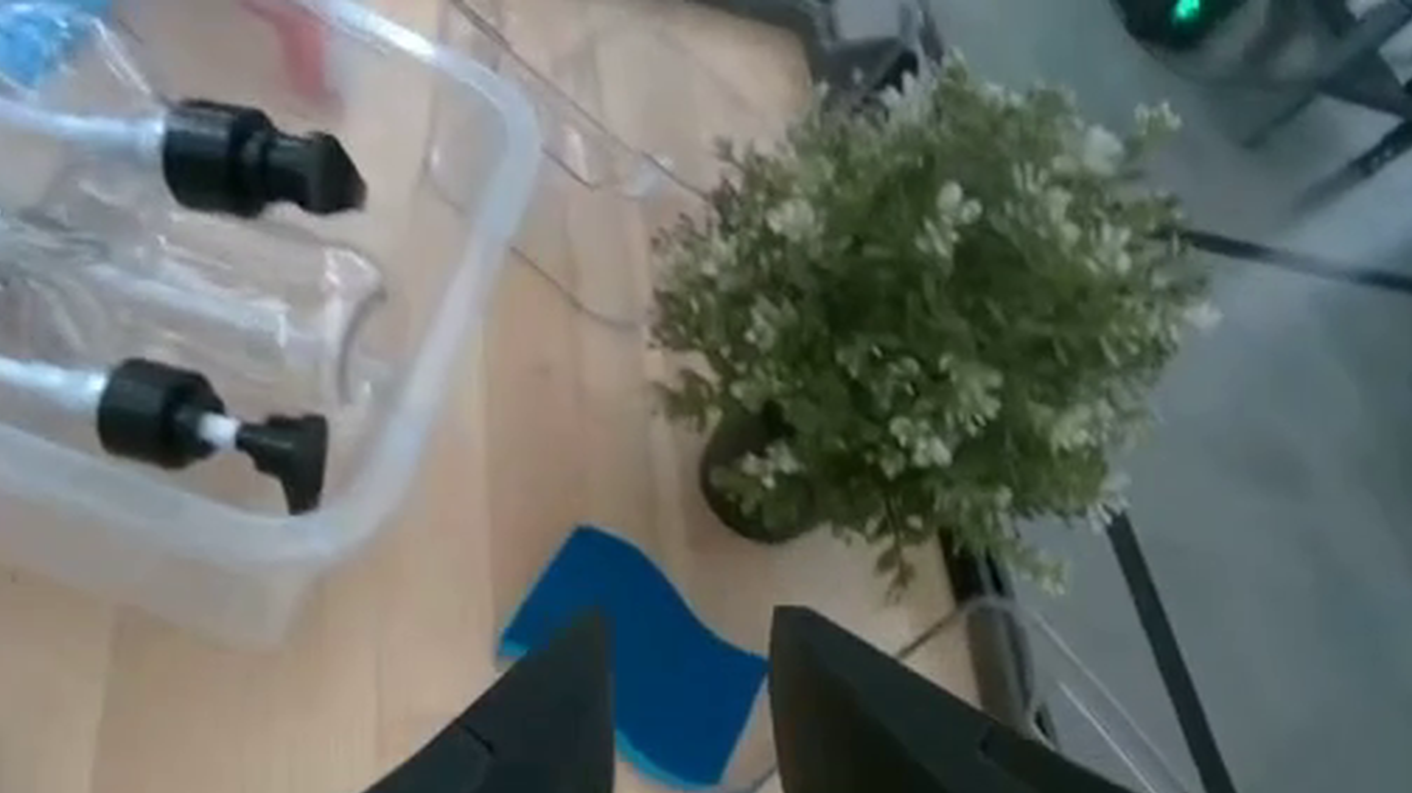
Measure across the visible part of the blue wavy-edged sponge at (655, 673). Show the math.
Physical size ≈ 10.8 cm
Edge pixels: (539, 577), (738, 741)
Size in the image = √((738 - 539)² + (741 - 577)²) = 258 px
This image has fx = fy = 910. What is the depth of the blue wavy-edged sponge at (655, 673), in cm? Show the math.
Depth = focal length × physical size / size in the image = 910 × 10.8 / 258 = 38.1 cm
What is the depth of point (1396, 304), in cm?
274.3
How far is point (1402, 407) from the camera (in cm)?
247.9
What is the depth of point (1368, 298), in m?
2.70
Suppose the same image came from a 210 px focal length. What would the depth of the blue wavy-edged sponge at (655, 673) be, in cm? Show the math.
Depth = focal length × physical size / size in the image = 210 × 10.8 / 258 = 8.8 cm
